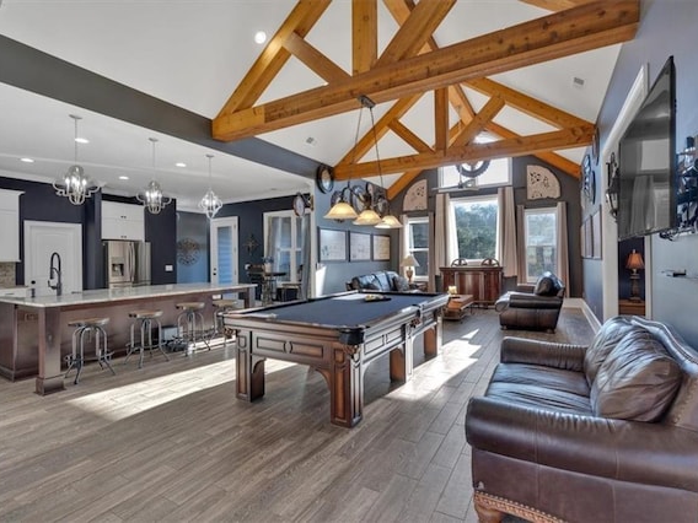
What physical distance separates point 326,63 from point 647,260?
12.2 ft

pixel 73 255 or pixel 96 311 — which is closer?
pixel 96 311

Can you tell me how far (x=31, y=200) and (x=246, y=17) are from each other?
16.9ft

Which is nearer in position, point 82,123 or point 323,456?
point 323,456

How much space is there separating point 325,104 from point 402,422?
3309 mm

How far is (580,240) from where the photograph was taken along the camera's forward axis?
836 centimetres

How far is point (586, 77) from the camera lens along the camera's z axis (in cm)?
457

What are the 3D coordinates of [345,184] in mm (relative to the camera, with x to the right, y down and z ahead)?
(-72, -1817, 8789)

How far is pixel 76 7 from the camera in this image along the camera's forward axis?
3238mm

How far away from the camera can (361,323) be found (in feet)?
9.68

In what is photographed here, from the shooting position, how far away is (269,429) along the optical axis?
2.77m

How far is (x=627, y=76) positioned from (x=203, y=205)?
5.49m

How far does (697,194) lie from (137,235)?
880 centimetres

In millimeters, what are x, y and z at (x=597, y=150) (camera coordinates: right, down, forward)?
(3462, -1548, 5160)

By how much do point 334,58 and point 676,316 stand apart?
5234 mm

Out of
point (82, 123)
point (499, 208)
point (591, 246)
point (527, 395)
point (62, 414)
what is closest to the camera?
point (527, 395)

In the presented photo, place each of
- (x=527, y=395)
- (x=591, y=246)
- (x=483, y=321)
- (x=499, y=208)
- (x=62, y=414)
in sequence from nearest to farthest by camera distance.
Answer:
(x=527, y=395) → (x=62, y=414) → (x=591, y=246) → (x=483, y=321) → (x=499, y=208)

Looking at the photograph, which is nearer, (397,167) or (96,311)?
(96,311)

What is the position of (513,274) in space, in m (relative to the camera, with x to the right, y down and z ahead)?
(3.98, 0.31, 9.01)

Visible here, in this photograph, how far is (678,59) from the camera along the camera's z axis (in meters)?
2.10

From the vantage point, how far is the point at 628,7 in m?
2.85

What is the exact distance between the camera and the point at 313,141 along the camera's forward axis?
6842mm

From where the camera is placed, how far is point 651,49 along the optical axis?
8.53ft
